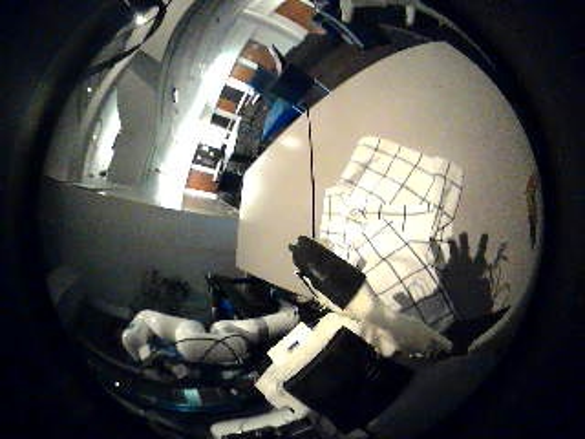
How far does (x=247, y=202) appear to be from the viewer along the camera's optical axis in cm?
106.1

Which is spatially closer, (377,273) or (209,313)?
(377,273)

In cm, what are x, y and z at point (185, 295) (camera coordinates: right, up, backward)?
(-160.2, -120.5, -161.0)

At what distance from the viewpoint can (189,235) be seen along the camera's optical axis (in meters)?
1.69

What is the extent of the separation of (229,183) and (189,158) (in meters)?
2.90

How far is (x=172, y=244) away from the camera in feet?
5.06

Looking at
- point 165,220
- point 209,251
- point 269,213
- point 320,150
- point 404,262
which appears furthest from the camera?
point 209,251

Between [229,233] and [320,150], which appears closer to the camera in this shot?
[320,150]

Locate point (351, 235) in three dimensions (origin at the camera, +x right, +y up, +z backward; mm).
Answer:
(151, -47, -329)

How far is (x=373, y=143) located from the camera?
0.31 meters

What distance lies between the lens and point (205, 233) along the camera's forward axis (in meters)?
1.83

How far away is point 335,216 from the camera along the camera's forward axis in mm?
393

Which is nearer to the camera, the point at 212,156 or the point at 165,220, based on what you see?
the point at 165,220

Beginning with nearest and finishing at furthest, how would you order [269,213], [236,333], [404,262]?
1. [404,262]
2. [236,333]
3. [269,213]

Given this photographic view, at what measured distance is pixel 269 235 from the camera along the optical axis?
0.69 meters

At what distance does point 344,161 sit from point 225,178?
104.44 inches

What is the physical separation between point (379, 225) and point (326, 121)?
0.47m

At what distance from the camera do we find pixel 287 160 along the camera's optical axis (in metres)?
0.68

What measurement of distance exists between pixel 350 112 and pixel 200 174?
17.823 ft

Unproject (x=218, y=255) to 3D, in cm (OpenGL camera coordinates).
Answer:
(-110.5, -59.4, -194.7)

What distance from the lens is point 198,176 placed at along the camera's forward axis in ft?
14.37

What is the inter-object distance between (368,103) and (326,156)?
0.25 meters

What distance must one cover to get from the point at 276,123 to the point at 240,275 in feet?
7.74
